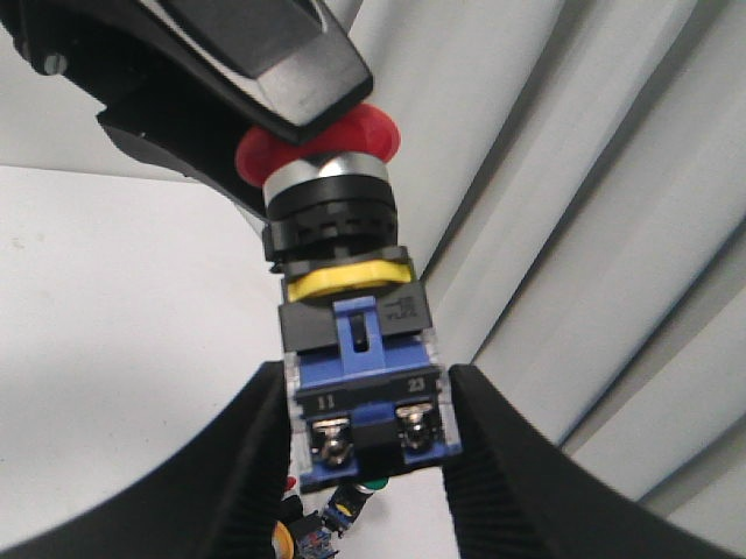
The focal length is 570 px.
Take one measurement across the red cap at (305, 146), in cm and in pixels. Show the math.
Real size ≈ 3.7 cm
Edge pixels: (236, 160), (397, 128)
Size in the image = √((397 − 236)² + (160 − 128)²) = 164 px
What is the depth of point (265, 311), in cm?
73.7
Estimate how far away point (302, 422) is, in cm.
10.1
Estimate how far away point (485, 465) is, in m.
0.087
